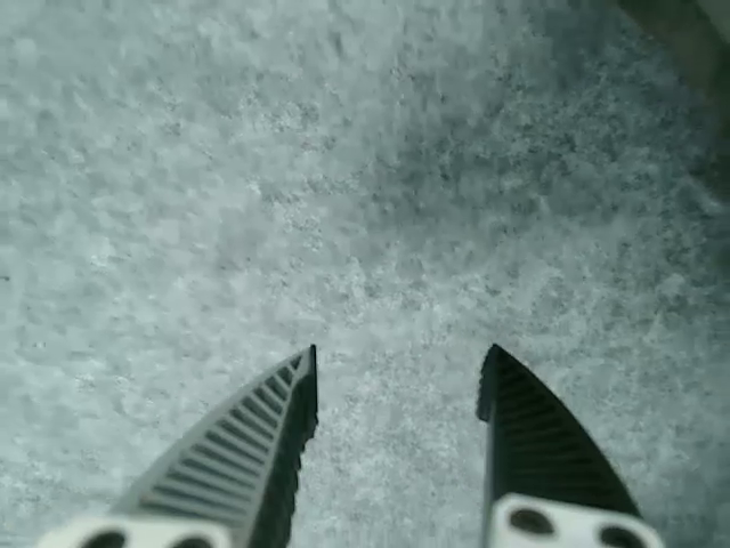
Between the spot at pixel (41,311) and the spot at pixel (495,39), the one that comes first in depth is the spot at pixel (495,39).
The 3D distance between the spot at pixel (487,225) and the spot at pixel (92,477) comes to 0.177 metres.
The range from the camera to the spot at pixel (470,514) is 0.205 metres.
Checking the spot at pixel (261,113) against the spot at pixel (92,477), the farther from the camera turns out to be the spot at pixel (92,477).
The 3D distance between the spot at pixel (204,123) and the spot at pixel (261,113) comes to 0.017 metres.
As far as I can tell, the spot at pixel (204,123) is 0.157 metres from the camera.
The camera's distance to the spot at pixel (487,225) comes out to 0.167 metres.
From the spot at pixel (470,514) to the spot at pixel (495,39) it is 0.172 metres.
